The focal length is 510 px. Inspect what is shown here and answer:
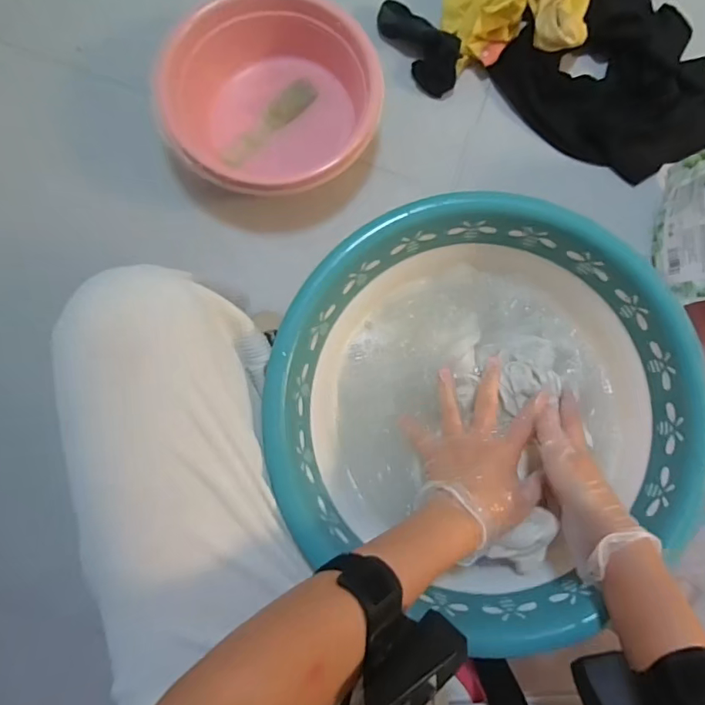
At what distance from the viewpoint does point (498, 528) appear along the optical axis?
40.6 cm

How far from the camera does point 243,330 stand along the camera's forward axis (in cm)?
44.4

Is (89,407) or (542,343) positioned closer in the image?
(89,407)

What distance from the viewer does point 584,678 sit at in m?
0.315

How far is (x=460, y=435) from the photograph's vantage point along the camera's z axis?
1.470 ft

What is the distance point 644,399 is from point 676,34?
29.47 inches

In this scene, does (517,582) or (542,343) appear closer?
(517,582)

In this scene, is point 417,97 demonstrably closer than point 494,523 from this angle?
No

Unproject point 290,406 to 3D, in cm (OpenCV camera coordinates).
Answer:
(-4.7, 4.3, 42.9)

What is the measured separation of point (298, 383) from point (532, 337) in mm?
244

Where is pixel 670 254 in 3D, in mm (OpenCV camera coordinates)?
(508, -156, 747)

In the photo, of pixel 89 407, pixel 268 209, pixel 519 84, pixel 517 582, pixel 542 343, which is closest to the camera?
pixel 89 407

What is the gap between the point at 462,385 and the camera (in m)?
0.503

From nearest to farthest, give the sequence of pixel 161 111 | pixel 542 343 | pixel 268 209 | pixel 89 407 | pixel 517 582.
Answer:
pixel 89 407
pixel 517 582
pixel 542 343
pixel 161 111
pixel 268 209

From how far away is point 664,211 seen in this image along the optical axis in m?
0.767

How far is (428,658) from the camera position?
1.011 ft

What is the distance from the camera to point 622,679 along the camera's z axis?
1.000 ft

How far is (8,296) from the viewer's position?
3.677 ft

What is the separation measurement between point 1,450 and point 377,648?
107.0 cm

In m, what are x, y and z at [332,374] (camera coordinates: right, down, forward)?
(-0.016, 0.021, 0.512)

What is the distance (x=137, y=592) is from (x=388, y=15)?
0.889m

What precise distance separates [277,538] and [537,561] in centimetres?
22.1

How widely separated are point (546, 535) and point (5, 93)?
118.0 cm
